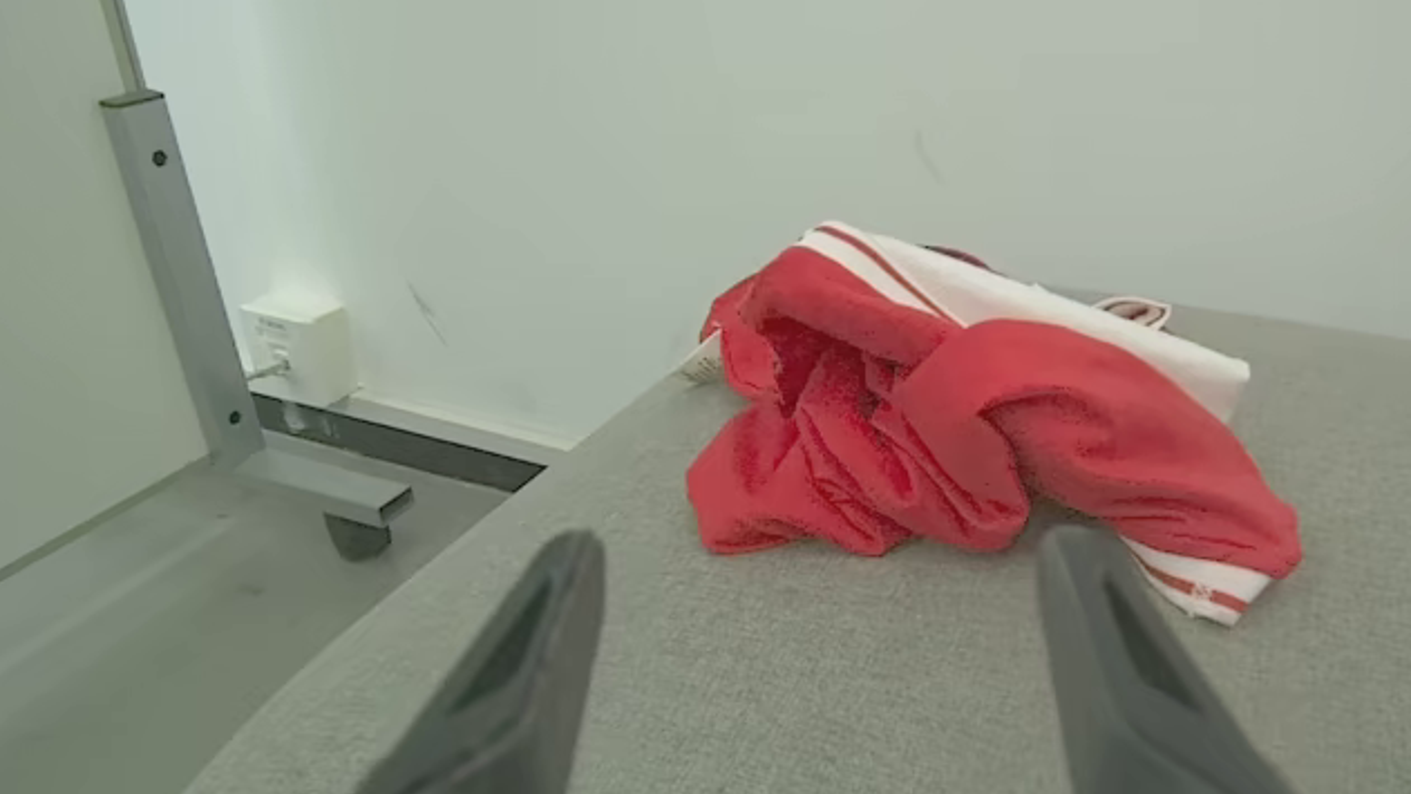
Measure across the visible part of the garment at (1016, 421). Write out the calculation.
Actual size ≈ 16.8 cm
Endpoints: (727, 380), (1246, 454)
Size in pixels = √((1246 - 727)² + (454 - 380)²) = 524 px
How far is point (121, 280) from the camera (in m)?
0.820
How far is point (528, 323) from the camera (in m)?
0.923
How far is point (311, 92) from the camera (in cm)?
90.6
